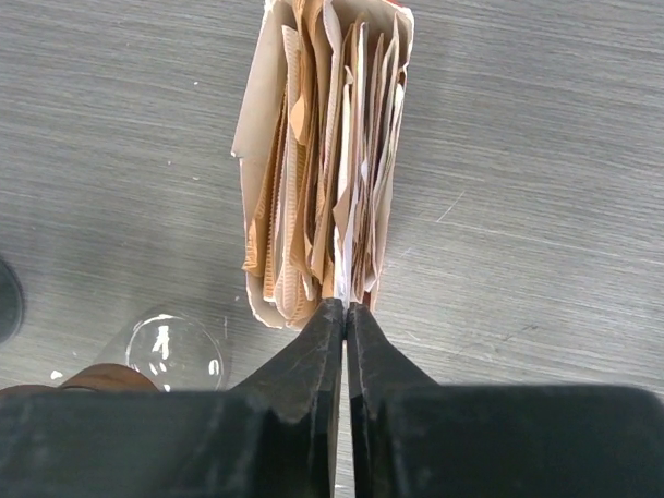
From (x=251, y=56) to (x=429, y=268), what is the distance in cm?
18.7

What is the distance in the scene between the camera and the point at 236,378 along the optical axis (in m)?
0.366

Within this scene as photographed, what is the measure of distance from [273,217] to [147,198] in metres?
0.186

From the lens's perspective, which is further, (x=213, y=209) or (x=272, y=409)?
(x=213, y=209)

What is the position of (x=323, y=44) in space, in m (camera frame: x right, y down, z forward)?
(-0.003, -0.078, 0.180)

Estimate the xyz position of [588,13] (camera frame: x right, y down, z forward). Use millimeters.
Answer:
(157, -145, 281)

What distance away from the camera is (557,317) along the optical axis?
1.049ft

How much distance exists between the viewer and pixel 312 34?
180 mm

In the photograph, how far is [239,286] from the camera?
350 millimetres

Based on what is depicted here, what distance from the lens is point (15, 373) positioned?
395 mm

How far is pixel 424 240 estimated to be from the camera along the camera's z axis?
0.323m

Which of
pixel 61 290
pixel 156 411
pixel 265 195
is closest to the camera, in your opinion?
pixel 156 411

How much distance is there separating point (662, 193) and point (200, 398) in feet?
1.135

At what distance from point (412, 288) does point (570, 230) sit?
113 mm

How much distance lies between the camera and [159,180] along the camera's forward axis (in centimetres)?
34.4

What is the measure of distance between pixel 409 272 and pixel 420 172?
7.0 cm

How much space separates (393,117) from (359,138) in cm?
2.1

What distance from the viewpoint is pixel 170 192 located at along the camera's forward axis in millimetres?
344

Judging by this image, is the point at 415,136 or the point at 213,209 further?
the point at 213,209

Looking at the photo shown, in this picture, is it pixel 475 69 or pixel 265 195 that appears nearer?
pixel 265 195

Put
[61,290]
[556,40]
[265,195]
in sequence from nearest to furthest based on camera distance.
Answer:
[265,195] < [556,40] < [61,290]

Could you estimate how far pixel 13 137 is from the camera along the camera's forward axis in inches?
13.94

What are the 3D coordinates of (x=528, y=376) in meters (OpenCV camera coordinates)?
(0.141, 0.092, 0.331)
